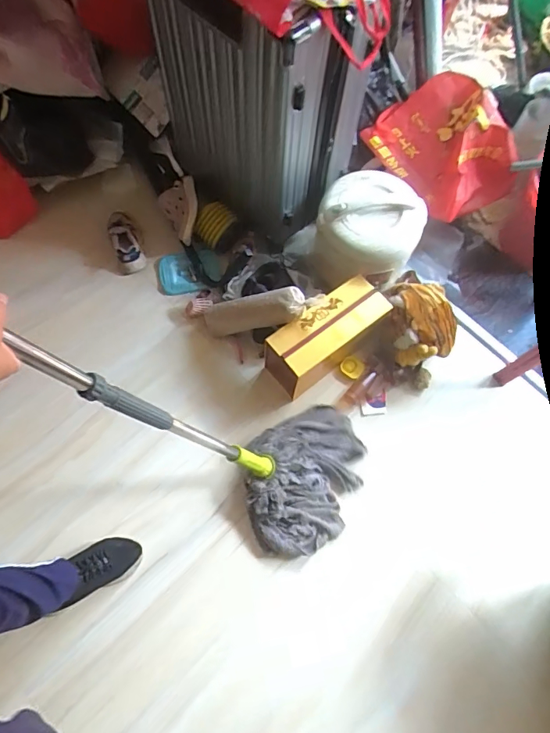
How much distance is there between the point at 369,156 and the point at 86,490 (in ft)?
4.070

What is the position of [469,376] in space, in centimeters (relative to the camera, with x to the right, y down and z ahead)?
(52.8, 2.7, 123.6)

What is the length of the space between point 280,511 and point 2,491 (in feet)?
2.250

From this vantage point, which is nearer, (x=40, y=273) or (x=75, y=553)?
(x=75, y=553)

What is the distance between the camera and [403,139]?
4.273 ft

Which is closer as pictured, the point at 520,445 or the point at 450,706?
the point at 450,706

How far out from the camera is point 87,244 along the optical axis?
4.326 ft

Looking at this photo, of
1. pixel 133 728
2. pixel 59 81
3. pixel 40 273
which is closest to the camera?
pixel 133 728

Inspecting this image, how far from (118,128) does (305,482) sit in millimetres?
1158

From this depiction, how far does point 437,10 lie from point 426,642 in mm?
1657

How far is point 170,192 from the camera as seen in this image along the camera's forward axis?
4.296 ft

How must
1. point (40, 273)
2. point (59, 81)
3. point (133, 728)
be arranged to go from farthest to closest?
point (40, 273), point (59, 81), point (133, 728)

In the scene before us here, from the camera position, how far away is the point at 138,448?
1139 millimetres

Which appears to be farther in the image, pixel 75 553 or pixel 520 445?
pixel 520 445

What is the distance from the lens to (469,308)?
52.46 inches

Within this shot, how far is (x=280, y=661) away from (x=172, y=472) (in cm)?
48.0

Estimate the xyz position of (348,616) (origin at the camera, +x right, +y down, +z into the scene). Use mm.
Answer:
(162, 552, 1005)

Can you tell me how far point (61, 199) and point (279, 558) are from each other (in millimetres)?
1206

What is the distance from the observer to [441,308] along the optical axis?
118.9 centimetres

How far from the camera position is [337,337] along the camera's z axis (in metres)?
1.067

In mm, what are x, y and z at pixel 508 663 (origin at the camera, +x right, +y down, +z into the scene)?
(505, 642, 981)

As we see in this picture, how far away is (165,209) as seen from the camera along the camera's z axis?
130.8cm

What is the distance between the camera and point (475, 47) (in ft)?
5.435
